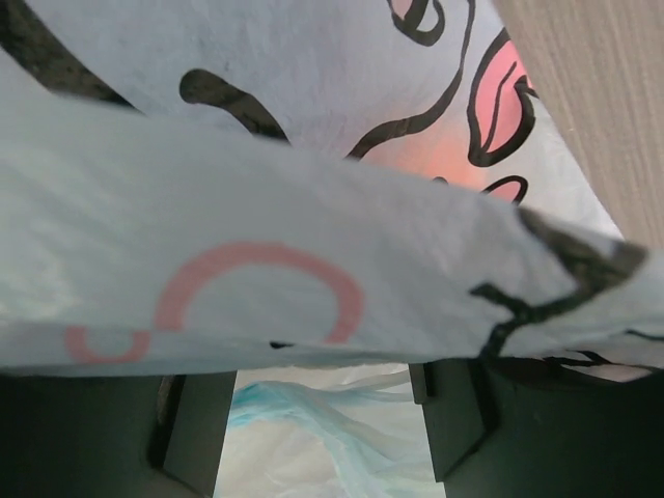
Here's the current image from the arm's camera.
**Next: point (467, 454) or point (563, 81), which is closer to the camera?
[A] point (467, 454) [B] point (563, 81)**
[A] point (467, 454)

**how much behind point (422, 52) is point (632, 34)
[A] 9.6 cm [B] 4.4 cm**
[B] 4.4 cm

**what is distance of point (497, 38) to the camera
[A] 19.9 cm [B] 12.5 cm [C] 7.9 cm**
[A] 19.9 cm

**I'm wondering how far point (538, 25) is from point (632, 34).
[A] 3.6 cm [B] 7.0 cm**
[B] 7.0 cm

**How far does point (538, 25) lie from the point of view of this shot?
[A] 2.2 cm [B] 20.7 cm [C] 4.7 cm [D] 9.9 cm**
[B] 20.7 cm

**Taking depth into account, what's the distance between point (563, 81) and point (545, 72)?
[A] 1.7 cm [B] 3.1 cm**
[A] 1.7 cm

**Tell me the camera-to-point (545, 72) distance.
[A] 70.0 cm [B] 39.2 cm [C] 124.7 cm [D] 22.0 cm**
[D] 22.0 cm

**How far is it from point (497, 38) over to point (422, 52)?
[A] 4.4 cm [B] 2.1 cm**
[A] 4.4 cm

